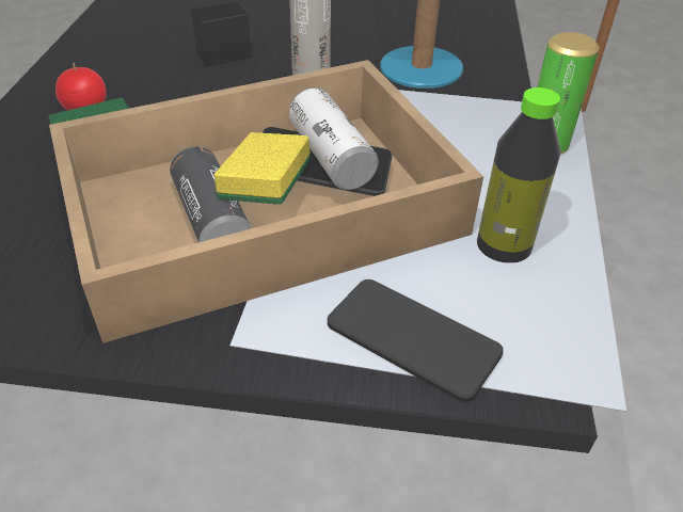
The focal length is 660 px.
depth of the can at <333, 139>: 683 millimeters.
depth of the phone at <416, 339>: 580 millimeters.
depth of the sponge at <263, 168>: 630 millimeters.
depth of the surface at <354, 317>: 597 millimeters.
